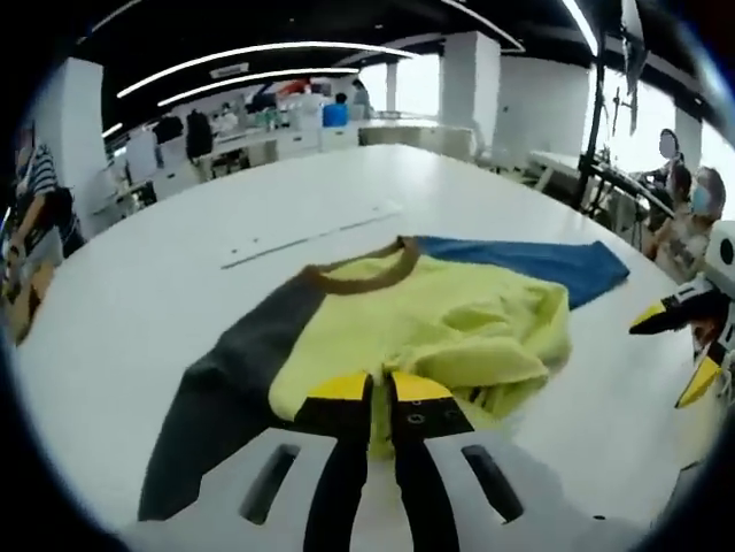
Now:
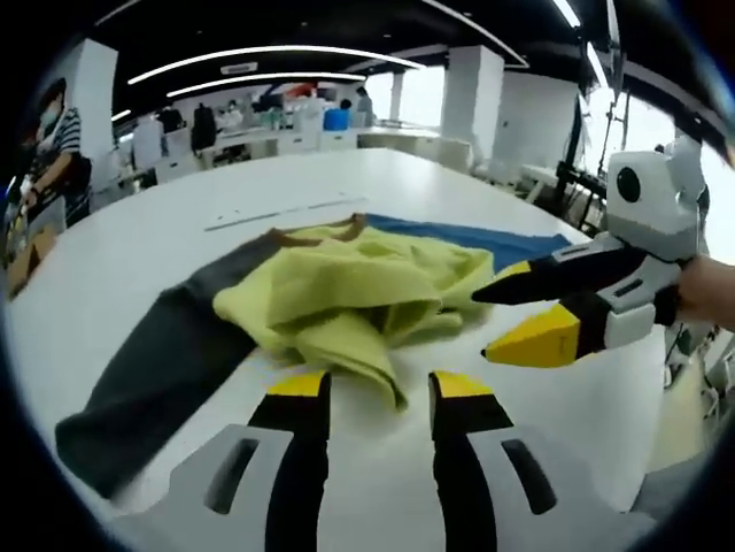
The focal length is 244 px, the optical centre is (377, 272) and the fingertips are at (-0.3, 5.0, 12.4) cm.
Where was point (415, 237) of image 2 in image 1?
[476, 265]
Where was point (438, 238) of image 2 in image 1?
[502, 266]
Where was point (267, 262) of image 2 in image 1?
[314, 320]
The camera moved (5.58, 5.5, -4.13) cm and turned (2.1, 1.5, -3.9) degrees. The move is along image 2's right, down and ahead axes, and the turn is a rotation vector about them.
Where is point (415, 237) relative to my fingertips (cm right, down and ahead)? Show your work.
Same point in image 1: (476, 265)
Lens distortion: too large to triangulate
Depth by eye ≈ 28.5 cm
Right of the camera = (x - centre x) · depth / focal length = (415 - 377) · 28.5 / 244 = 4.4 cm
Down from the camera = (y - centre y) · depth / focal length = (237 - 272) · 28.5 / 244 = -4.1 cm
From the fingertips = (right, down, depth) - fingertips = (4.4, -4.1, 28.5) - (-0.3, 5.0, 12.4) = (4.7, -9.1, 16.1) cm
Would the fingertips close on that exact spot? no
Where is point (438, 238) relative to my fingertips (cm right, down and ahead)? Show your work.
Same point in image 1: (502, 266)
Lens distortion: too large to triangulate
Depth by eye ≈ 30.7 cm
Right of the camera ≈ 7.8 cm
Down from the camera ≈ -4.4 cm
From the fingertips = (right, down, depth) - fingertips = (7.8, -4.4, 30.7) - (-0.3, 5.0, 12.4) = (8.1, -9.4, 18.3) cm
Would the fingertips close on that exact spot? no
